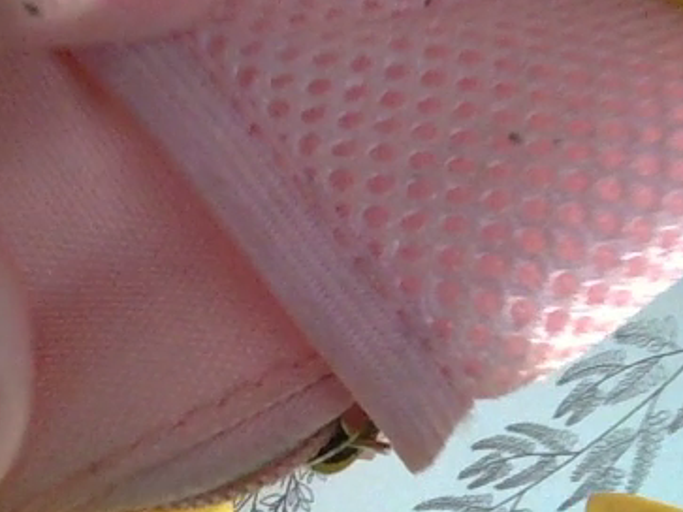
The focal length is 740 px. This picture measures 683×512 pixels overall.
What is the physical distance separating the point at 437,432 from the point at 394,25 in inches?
1.71

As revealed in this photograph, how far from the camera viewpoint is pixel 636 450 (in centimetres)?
17.2

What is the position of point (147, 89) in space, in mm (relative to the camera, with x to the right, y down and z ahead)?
(-19, -16, 74)

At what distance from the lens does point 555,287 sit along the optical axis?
0.070 m

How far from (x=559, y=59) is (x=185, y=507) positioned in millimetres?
64

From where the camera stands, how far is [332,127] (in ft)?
0.248

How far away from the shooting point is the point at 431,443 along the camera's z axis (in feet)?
0.234

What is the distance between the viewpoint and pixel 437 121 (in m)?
0.076

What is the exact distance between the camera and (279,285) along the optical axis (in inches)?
2.91

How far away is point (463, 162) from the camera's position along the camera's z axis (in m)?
0.075

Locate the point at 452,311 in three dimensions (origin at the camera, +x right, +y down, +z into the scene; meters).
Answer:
(0.011, 0.005, 0.070)

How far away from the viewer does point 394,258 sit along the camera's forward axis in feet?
0.237

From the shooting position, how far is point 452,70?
7.9 cm

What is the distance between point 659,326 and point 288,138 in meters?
0.133

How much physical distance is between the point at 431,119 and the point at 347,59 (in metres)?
0.011

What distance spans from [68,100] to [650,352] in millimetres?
148

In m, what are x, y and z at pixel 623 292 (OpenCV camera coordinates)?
(0.028, 0.004, 0.071)

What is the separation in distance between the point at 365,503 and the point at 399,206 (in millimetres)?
107
